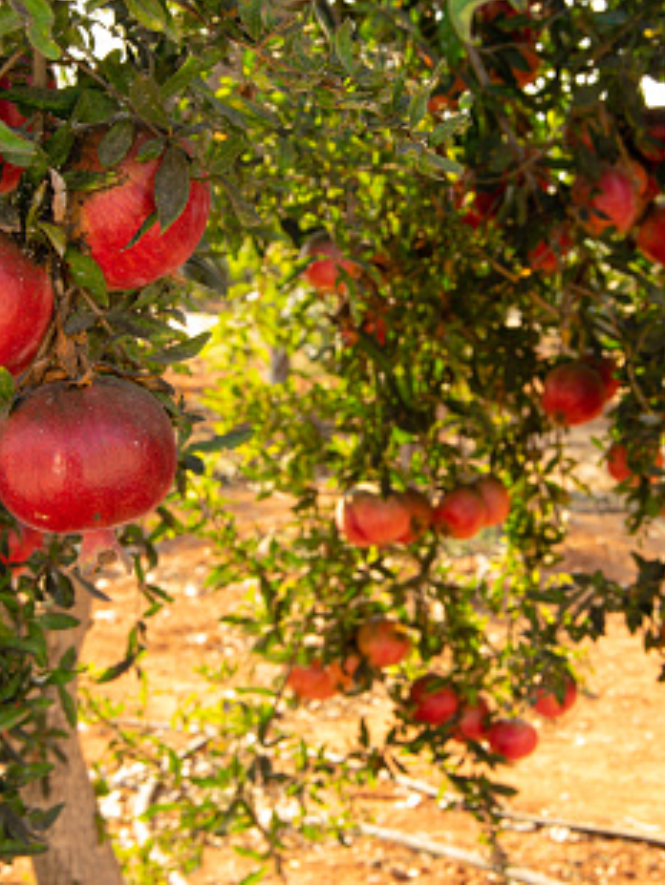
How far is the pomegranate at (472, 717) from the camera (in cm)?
260.0
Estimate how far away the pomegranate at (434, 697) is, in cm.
254.7
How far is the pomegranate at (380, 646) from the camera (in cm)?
247.9
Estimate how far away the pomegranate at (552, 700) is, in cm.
226.0
